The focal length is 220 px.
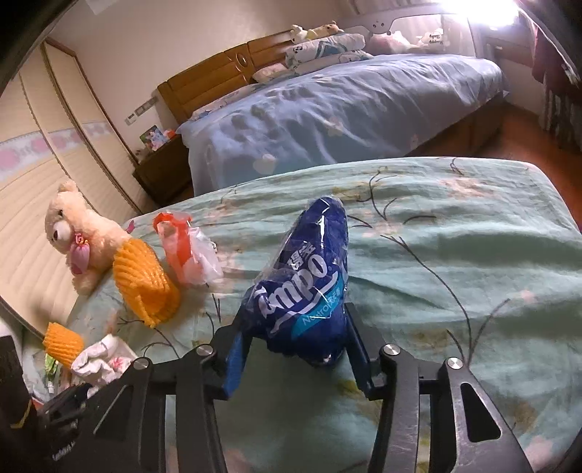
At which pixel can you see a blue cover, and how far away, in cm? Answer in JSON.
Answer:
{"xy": [346, 109], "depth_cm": 35.1}

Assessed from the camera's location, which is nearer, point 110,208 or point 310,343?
point 310,343

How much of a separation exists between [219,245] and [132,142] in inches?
79.66

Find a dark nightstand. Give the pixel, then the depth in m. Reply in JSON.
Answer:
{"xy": [164, 167], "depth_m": 1.491}

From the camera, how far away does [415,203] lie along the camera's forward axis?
14.4cm

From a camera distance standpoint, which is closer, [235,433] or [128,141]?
[235,433]

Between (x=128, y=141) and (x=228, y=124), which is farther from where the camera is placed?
(x=128, y=141)

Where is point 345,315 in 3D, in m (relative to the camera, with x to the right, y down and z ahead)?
(0.023, 0.029, 0.096)

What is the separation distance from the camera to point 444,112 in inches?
17.35

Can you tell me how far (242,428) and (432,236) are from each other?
0.158 m

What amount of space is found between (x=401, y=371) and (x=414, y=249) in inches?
3.25

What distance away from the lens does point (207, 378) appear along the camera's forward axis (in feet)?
0.207

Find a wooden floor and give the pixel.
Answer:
(524, 124)

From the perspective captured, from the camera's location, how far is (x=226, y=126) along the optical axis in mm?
335

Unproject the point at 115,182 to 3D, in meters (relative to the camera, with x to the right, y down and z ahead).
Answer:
(-1.147, -0.443, 1.047)

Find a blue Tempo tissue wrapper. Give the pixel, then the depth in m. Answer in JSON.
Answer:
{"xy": [306, 280], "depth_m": 0.094}

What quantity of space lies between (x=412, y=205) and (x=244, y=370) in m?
0.155

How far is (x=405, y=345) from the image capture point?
0.092 meters

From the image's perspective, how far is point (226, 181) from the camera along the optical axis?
0.322m

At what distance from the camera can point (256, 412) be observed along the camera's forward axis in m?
0.096

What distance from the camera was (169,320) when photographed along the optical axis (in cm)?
16.3
